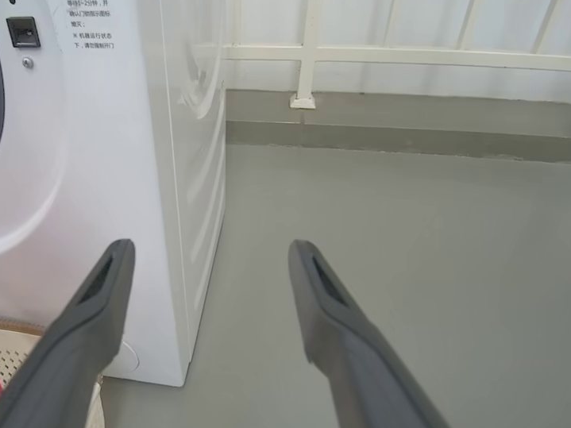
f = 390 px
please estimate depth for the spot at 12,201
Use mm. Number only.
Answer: 338
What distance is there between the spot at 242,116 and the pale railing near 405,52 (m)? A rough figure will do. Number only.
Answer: 0.45
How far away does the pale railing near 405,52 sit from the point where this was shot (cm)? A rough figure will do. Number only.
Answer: 109
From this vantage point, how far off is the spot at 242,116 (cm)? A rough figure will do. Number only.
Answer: 109
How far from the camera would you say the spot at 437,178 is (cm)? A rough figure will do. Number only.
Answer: 103
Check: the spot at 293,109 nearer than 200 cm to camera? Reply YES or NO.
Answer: YES
